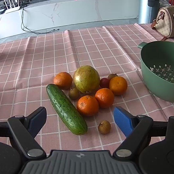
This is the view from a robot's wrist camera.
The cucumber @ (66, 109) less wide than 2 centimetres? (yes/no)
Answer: no
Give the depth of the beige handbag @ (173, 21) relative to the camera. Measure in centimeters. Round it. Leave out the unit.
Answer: 51
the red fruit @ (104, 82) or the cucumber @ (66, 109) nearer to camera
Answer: cucumber
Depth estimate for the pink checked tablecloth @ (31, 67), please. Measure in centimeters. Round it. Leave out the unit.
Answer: 46
